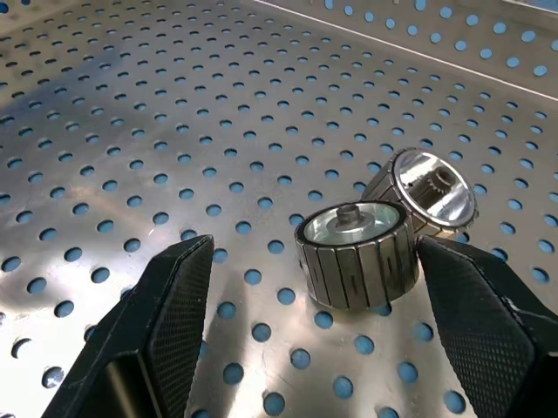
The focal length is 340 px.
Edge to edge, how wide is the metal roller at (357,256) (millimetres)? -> Something like 32 mm.
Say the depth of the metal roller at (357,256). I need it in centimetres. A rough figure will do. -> Approximately 9 cm.
